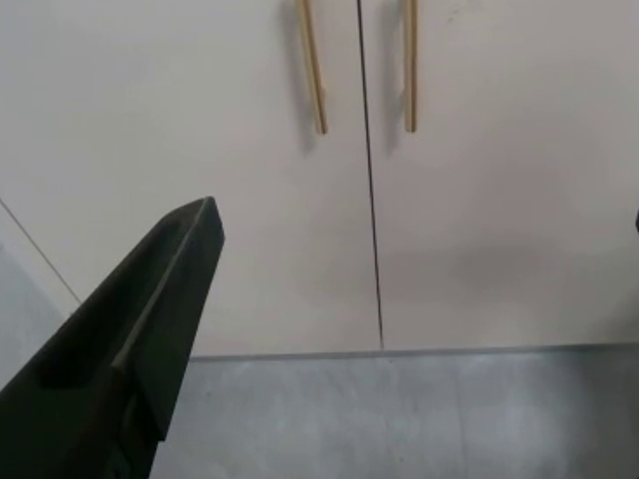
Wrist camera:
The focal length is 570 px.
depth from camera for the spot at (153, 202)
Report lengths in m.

0.605 metres

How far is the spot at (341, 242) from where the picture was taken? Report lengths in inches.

25.6 inches

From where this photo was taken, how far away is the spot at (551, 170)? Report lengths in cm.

55.4 centimetres

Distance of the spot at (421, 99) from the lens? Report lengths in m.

0.493 metres

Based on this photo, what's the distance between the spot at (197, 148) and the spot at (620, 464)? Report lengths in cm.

75.2 centimetres

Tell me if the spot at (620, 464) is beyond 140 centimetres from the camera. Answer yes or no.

no

